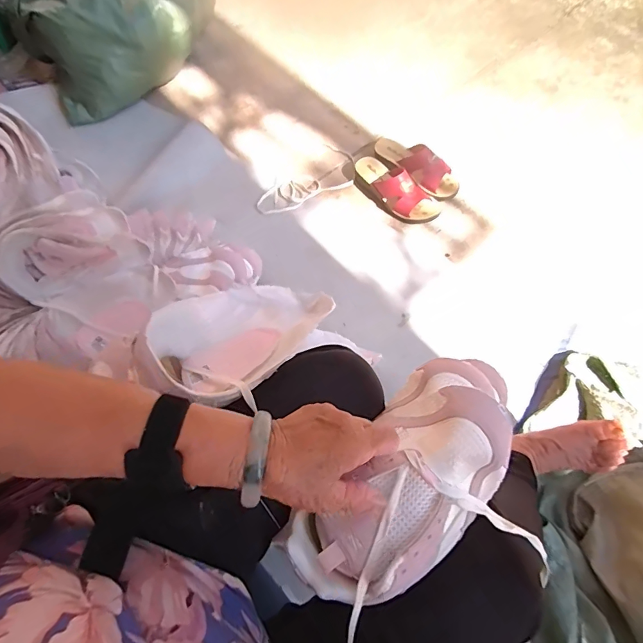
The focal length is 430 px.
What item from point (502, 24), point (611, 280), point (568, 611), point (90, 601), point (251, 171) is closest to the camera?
point (90, 601)

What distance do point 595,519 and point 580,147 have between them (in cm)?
79.5

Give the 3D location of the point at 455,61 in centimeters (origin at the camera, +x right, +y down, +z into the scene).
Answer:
(36.4, -70.4, 115.5)

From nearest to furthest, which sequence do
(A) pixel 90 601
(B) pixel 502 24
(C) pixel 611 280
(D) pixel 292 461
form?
(A) pixel 90 601
(D) pixel 292 461
(C) pixel 611 280
(B) pixel 502 24

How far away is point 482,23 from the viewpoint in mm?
1183

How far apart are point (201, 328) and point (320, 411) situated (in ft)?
0.717

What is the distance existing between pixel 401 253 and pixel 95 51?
34.38 inches

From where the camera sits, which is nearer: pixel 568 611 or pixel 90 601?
pixel 90 601

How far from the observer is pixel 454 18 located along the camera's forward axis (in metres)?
1.202

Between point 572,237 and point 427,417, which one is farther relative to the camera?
point 572,237

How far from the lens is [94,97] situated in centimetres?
111.8

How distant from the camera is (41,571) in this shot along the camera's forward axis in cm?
22.5

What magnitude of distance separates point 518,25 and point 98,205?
4.156ft

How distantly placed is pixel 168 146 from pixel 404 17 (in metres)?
0.763

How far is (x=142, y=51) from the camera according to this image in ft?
3.468

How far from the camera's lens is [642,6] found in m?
1.268

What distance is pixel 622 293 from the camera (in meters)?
0.853

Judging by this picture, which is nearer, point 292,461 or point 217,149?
point 292,461

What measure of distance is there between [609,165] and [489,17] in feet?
1.876

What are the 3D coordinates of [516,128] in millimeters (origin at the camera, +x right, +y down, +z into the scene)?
(466, -462, 1020)

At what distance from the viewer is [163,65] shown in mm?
1115

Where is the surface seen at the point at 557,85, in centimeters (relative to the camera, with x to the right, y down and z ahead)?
(64.2, -64.2, 116.0)

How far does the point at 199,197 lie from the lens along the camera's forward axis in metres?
0.982
